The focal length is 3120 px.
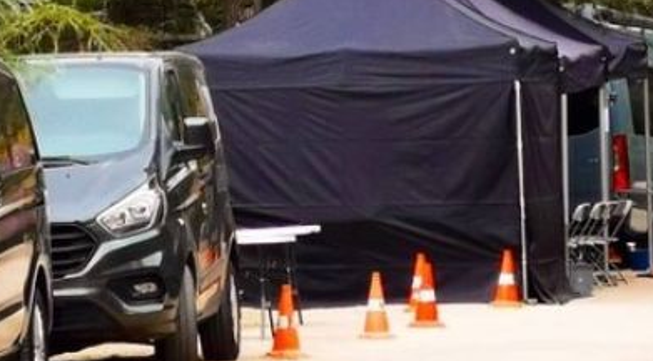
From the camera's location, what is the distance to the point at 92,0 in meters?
34.4

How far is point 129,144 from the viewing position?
20616 mm

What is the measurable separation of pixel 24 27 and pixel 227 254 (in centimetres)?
526

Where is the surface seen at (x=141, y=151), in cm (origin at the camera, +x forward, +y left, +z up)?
(2049, 121, 19)

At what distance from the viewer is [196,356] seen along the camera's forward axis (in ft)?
66.2

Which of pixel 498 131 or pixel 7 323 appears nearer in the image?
pixel 7 323

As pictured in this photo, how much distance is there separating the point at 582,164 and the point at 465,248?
18.5 feet

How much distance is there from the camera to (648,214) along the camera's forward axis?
36337 millimetres

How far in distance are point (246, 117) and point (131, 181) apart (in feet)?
31.1

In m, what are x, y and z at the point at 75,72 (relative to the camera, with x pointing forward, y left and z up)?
(21.28, 1.70, 0.73)

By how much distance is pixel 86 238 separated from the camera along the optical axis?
1975cm

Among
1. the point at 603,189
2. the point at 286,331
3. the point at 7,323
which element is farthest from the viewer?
the point at 603,189

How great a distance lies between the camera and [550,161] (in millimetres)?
29913

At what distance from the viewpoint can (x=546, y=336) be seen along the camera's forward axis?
2425cm

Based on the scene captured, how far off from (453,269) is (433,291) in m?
2.84

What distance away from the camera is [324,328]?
25730mm

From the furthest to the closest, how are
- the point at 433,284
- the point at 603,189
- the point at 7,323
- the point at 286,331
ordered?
1. the point at 603,189
2. the point at 433,284
3. the point at 286,331
4. the point at 7,323

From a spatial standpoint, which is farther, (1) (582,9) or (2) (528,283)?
(1) (582,9)

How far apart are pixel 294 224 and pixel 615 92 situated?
7.45m

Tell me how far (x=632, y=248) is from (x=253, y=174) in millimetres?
8319

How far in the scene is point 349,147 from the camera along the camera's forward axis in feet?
96.5

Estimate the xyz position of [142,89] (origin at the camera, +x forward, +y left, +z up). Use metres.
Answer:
(21.06, 1.24, 0.61)

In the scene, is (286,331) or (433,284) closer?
(286,331)
